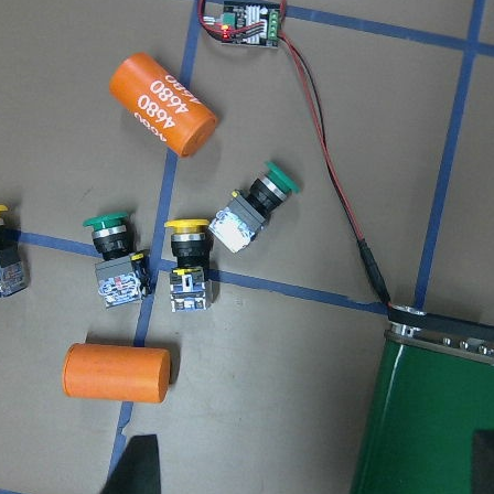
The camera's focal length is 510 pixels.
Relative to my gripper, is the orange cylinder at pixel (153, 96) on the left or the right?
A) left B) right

A

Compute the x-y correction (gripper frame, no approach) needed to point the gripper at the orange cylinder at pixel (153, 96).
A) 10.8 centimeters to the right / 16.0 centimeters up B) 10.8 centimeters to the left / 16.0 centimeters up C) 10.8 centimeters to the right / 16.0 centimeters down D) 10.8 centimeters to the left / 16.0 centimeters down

B

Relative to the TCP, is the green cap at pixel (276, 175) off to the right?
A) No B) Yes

A

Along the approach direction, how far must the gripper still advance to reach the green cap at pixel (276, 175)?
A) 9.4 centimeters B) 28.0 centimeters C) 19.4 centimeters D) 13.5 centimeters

B

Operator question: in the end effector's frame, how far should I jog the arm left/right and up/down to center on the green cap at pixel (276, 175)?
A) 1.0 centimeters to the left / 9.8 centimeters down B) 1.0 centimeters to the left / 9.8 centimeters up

B

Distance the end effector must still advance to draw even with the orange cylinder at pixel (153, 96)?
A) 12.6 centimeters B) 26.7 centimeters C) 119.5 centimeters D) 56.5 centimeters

B

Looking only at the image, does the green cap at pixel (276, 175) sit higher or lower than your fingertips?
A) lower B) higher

B

